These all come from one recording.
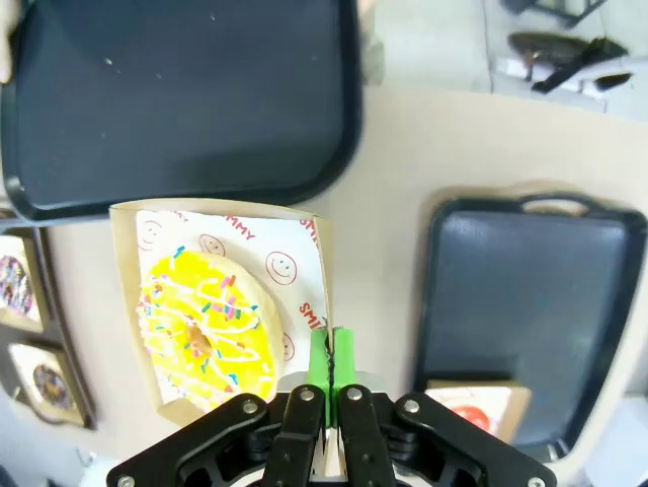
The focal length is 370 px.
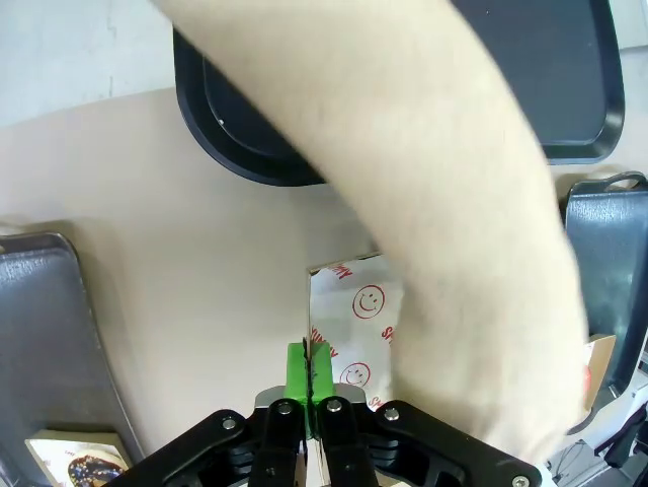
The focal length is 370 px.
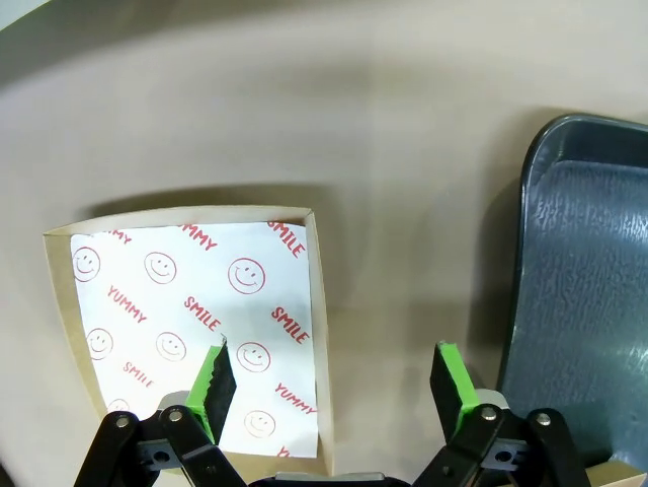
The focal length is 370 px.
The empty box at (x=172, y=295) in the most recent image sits 0.171 m from the camera.
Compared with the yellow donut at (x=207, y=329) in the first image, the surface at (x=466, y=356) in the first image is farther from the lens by 0.233 m.
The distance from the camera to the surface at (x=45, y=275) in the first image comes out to 0.408 m.
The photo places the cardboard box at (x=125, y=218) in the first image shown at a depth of 0.189 m.
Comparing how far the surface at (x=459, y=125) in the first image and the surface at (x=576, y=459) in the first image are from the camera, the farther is the surface at (x=576, y=459) in the first image.
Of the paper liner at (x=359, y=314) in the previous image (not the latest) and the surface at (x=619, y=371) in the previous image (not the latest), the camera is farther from the surface at (x=619, y=371) in the previous image (not the latest).
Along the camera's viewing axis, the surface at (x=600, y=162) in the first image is 0.322 m out.
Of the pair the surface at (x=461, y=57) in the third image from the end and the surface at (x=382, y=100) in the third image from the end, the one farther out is the surface at (x=461, y=57) in the third image from the end.
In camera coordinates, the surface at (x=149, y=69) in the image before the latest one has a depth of 0.260 m.
